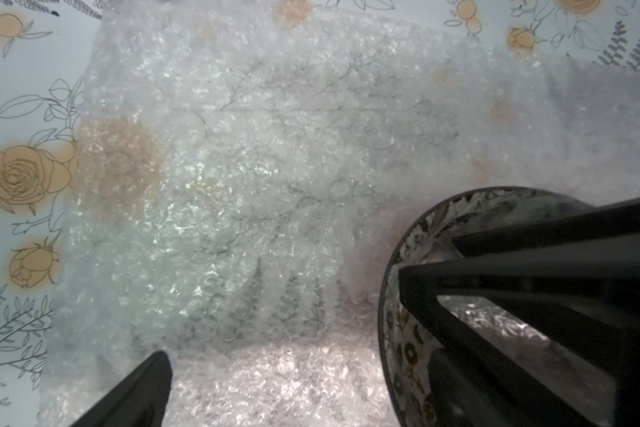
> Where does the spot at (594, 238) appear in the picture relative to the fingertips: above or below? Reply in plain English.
In the picture, the spot at (594, 238) is above the fingertips.
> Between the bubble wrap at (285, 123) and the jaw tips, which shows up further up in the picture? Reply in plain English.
The bubble wrap at (285, 123) is further up in the picture.
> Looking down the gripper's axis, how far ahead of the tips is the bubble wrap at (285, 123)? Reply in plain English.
8.4 cm in the pointing direction.
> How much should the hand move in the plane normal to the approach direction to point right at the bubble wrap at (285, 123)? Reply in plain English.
Aligning the claw with the bubble wrap at (285, 123) in gripper coordinates takes 0.6 cm to the left and 6.1 cm up.
